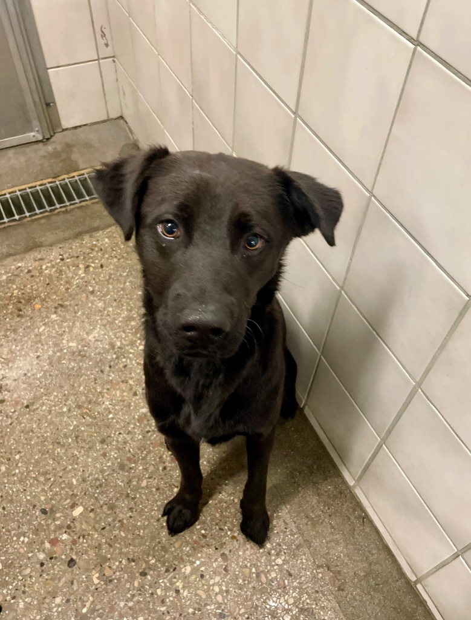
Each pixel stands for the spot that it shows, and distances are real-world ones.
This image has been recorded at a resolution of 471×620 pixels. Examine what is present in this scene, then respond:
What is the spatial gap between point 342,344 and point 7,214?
160 centimetres

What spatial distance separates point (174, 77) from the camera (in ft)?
5.65

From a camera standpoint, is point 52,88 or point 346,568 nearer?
point 346,568

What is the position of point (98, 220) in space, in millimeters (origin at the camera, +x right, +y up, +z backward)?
(-594, 388, -2098)

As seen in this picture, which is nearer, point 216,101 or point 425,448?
point 425,448

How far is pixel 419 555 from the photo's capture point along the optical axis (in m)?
1.26

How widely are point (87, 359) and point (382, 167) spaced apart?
47.2 inches

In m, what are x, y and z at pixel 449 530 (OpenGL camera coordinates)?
(0.49, -0.51, -1.11)

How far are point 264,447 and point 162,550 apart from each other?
46 cm

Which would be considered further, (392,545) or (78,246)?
(78,246)

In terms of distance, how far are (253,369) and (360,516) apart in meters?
0.71

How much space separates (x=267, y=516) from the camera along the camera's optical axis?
4.42ft

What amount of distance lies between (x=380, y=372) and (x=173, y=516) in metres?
0.69

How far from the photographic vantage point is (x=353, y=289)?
1.14 metres

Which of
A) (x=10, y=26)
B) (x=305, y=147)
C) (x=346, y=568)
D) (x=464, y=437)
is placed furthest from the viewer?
(x=10, y=26)

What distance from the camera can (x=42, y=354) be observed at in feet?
5.57

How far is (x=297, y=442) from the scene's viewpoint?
156 cm

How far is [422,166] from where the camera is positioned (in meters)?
0.81

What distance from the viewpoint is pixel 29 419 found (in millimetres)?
1547

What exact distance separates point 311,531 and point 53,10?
224 centimetres

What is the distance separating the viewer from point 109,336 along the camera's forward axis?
68.9 inches

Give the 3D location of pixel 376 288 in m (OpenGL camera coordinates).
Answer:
(0.31, 0.05, -1.06)

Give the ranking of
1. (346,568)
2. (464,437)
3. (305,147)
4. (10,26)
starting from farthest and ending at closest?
(10,26) > (346,568) > (305,147) > (464,437)
